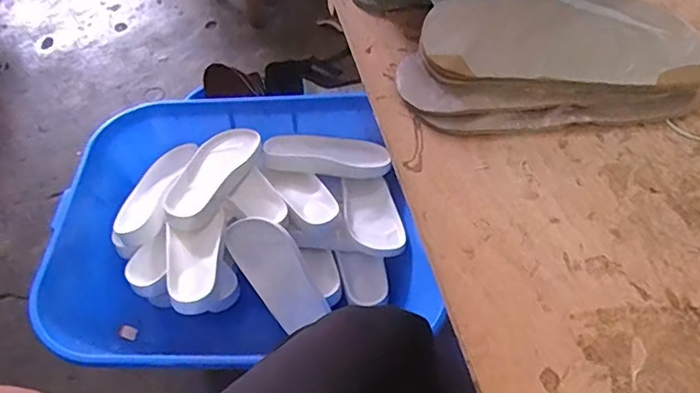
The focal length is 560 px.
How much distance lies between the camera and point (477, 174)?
458mm

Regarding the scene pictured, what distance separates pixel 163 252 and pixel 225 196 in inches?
5.26

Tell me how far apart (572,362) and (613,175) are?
0.167 m

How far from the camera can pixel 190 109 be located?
107.3cm

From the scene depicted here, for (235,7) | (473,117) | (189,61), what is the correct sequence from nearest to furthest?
(473,117), (189,61), (235,7)

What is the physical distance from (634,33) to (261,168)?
690 millimetres

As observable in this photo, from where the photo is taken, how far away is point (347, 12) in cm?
58.7

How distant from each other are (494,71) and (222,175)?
599 mm

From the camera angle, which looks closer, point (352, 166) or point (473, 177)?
point (473, 177)

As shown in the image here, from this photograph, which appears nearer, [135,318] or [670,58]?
[670,58]

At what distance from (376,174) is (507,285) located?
64.2 centimetres

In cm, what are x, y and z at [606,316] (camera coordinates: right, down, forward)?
(17.5, 8.2, 38.5)

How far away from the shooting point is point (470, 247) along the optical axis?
1.370 ft

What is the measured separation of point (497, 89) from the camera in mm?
489

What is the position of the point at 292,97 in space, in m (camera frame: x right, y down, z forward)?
(-0.109, -0.187, 1.061)

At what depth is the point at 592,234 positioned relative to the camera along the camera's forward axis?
0.423 meters

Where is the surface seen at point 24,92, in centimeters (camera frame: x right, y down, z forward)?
(-91.7, -29.4, 159.0)

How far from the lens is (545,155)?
0.468 m

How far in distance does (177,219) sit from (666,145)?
714 millimetres

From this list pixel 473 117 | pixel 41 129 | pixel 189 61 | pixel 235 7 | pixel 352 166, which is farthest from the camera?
pixel 235 7

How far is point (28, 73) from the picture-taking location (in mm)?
1650

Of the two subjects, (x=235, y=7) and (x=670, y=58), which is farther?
(x=235, y=7)

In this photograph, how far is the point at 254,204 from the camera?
0.989 m
